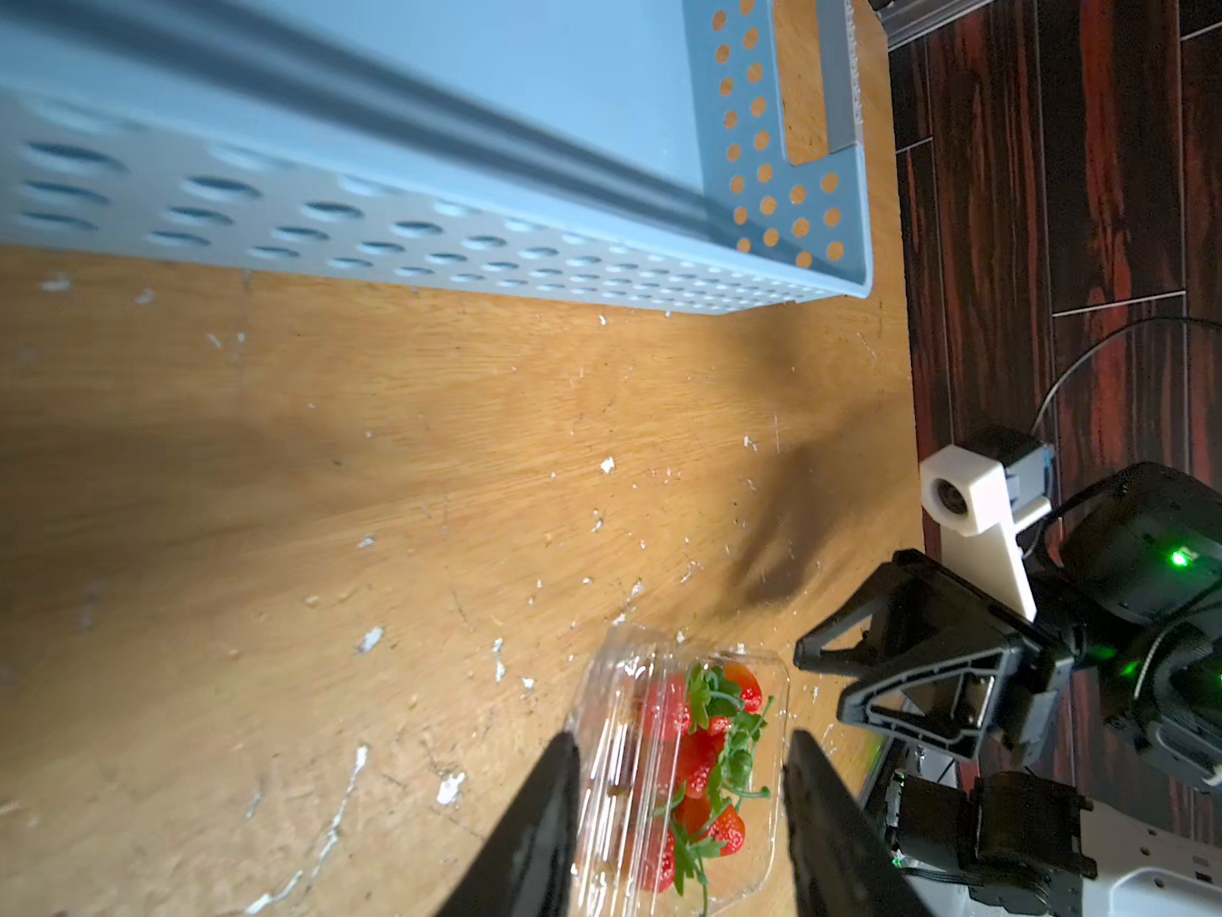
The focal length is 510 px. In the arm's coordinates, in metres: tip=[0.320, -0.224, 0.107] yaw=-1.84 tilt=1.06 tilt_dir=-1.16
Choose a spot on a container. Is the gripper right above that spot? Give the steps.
Container: pixel (632, 695)
Where the gripper would land: (665, 751)
Error right in the image: about 0.107 m, after correcting for the viewing angle (in raw pixels, the point is left of the landing spot)
Error up in the image: about -0.033 m, after correcting for the viewing angle (in raw pixels, the point is above the landing spot)
Image right, in the arm's axes = (cos(yaw), sin(yaw)) = (cos(-1.84), sin(-1.84)) = (-0.266, -0.964)
Image up, in the arm's axes = (-sin(yaw), cos(yaw)) = (0.964, -0.266)
Move = error right * image right + error up * image up = 0.107 * (-0.266, -0.964) + (-0.033) * (0.964, -0.266) = (-0.060, -0.094) m
New position = tip + move = (0.320, -0.224) + (-0.060, -0.094) = (0.260, -0.318) m
Distance to move = sqrt((-0.060)^2 + (-0.094)^2) = 0.112 m
Lined up (within 0.02 m)? 0.112 >= 0.02, so no
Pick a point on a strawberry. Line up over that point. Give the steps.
Strawberry: pixel (738, 673)
Where the gripper would land: (665, 751)
Error right in the image: about 0.168 m
Error up in the image: about -0.034 m, after correcting for the viewing angle (in raw pixels, the point is above the landing spot)
Image right, in the arm's axes = (cos(yaw), sin(yaw)) = (cos(-1.84), sin(-1.84)) = (-0.266, -0.964)
Image up, in the arm's axes = (-sin(yaw), cos(yaw)) = (0.964, -0.266)
Move = error right * image right + error up * image up = 0.168 * (-0.266, -0.964) + (-0.034) * (0.964, -0.266) = (-0.077, -0.153) m
New position = tip + move = (0.320, -0.224) + (-0.077, -0.153) = (0.243, -0.377) m
Distance to move = sqrt((-0.077)^2 + (-0.153)^2) = 0.171 m
Lined up to begin with (within 0.02 m)? 0.171 >= 0.02, so no
